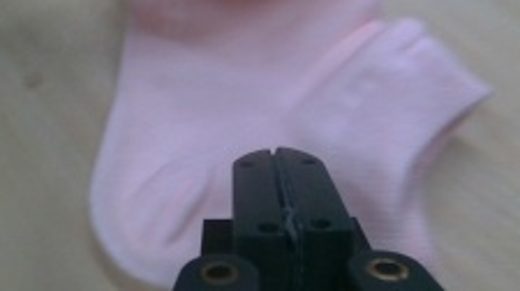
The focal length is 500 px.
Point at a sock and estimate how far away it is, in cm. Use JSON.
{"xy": [266, 61], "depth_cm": 13.2}
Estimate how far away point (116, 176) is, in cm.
11.8
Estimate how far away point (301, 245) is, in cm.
7.1
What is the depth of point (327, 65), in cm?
12.2
